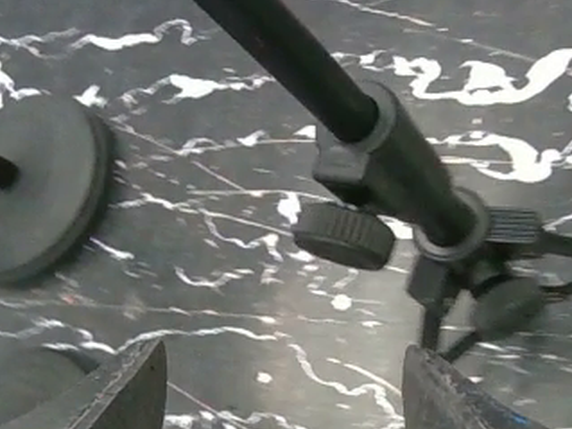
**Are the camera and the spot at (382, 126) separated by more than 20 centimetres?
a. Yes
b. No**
b

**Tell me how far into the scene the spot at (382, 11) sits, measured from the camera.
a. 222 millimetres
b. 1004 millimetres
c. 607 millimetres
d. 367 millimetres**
d

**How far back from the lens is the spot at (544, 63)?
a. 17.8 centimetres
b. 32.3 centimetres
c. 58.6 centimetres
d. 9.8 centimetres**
b

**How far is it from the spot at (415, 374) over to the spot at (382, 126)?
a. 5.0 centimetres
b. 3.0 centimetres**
a

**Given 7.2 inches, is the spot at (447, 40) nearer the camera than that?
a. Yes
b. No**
b

